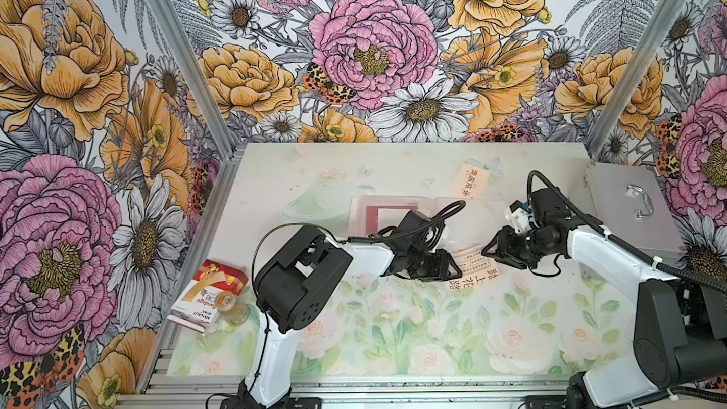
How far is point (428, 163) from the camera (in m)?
1.217
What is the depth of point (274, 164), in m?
1.206
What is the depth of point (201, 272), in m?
0.918
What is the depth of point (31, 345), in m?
0.594
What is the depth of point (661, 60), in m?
0.967
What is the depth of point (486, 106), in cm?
116.5
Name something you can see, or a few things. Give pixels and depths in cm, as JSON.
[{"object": "small plastic bottle", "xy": [229, 309], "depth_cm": 80.8}, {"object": "red and white box", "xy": [195, 308], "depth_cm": 85.5}, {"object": "small pink card", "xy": [470, 181], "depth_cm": 115.5}]
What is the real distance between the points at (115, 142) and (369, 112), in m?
0.645
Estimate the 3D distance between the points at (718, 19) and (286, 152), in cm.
114.8
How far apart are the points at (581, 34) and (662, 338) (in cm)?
79.9
